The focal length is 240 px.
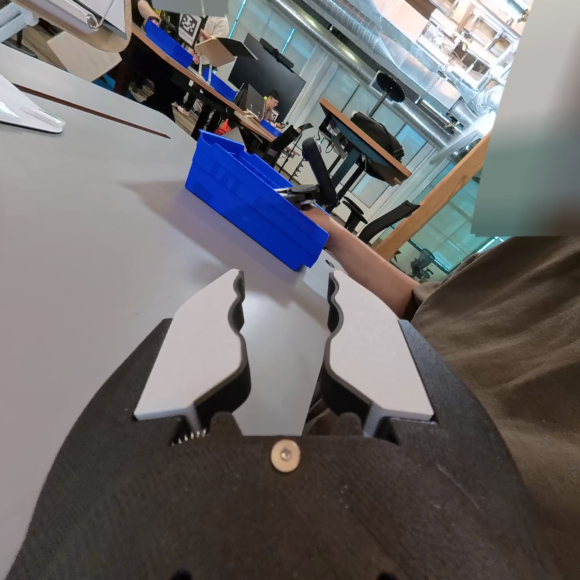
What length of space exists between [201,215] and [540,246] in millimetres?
459

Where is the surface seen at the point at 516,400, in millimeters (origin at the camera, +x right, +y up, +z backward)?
(171, -83, -184)

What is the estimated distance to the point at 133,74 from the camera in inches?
78.41

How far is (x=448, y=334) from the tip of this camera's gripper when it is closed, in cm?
24.0

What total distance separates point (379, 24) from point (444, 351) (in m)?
5.518

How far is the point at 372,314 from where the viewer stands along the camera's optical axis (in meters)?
0.094

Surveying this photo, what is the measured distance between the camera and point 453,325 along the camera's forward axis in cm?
29.0

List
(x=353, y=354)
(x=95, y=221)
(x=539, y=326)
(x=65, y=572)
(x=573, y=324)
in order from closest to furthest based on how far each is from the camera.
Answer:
1. (x=65, y=572)
2. (x=353, y=354)
3. (x=573, y=324)
4. (x=539, y=326)
5. (x=95, y=221)

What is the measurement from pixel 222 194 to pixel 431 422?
46.2 centimetres

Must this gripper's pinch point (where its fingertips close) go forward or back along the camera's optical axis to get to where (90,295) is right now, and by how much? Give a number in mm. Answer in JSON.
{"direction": "forward", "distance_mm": 52}

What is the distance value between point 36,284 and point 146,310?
73 millimetres

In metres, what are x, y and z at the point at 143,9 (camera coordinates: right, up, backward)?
(-1.194, 2.281, -1.981)

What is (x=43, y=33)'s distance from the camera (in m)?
2.754

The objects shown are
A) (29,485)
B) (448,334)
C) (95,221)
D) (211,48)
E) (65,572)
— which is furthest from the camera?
(211,48)

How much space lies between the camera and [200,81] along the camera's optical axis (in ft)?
6.672

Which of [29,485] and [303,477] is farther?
[29,485]

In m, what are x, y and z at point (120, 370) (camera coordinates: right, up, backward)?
(-0.050, -0.024, -0.072)

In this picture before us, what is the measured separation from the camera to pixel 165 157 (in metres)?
0.506

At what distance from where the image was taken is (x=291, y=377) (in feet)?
0.885

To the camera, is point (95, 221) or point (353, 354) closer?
point (353, 354)

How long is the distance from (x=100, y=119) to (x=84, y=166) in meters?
0.216

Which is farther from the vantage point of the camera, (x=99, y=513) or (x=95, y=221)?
(x=95, y=221)

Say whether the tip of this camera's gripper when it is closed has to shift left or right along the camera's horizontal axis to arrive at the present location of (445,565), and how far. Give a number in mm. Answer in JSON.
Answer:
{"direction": "right", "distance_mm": 25}

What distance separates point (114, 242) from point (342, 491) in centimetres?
29.6

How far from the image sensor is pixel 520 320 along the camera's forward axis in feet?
0.761

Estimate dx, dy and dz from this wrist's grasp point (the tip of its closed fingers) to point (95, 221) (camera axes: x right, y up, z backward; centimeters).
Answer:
(-20.5, 6.3, -11.4)

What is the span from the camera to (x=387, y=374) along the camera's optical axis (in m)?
0.071
